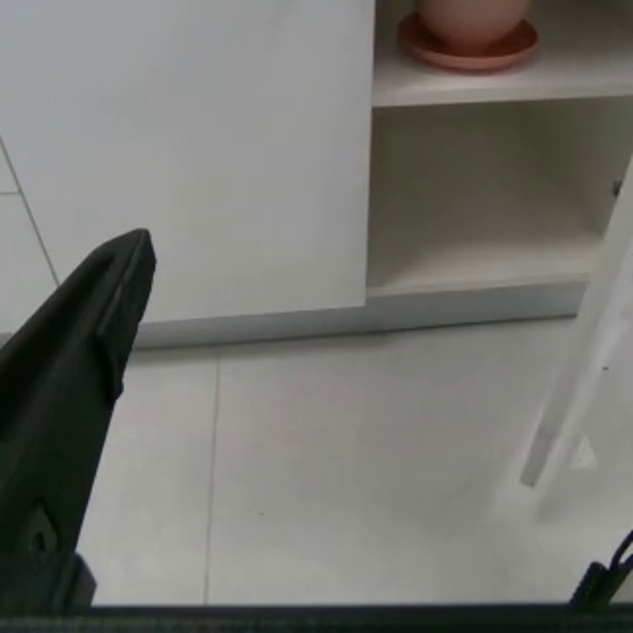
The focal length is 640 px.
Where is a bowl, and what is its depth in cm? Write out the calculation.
Position in the image: (464, 14)
Endpoints: (417, 7), (527, 7)
Apparent span = 527 - 417 = 110 px
True span ~ 12.6 cm
Depth = focal length * true span / apparent span = 640 * 12.6 / 110 = 73.3 cm
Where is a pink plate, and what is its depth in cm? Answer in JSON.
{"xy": [512, 50], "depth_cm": 75.1}
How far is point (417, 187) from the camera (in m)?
1.038
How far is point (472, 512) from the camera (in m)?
0.777
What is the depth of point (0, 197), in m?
0.712
